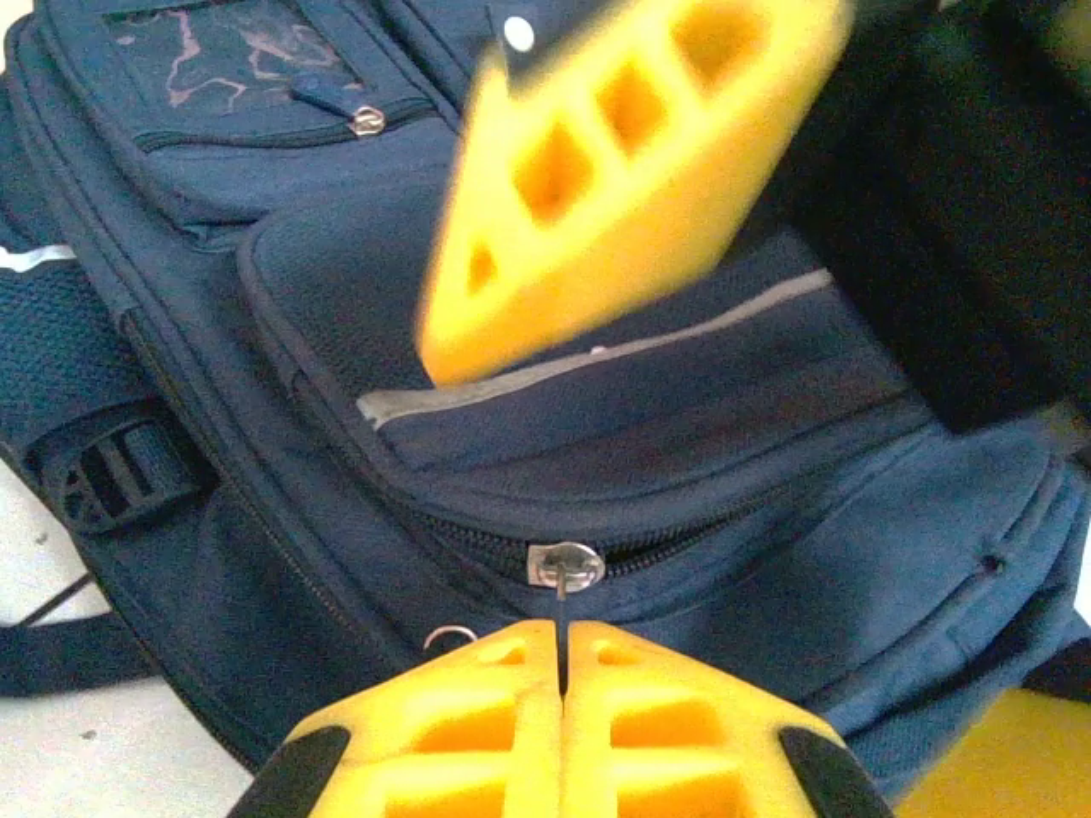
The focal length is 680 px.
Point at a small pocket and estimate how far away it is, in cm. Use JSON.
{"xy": [232, 109], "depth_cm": 24.2}
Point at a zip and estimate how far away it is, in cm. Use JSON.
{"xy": [377, 120], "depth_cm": 25.1}
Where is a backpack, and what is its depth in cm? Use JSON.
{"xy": [285, 512], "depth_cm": 15.9}
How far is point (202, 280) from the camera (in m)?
0.196
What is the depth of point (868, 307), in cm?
12.0
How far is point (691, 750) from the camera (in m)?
0.062
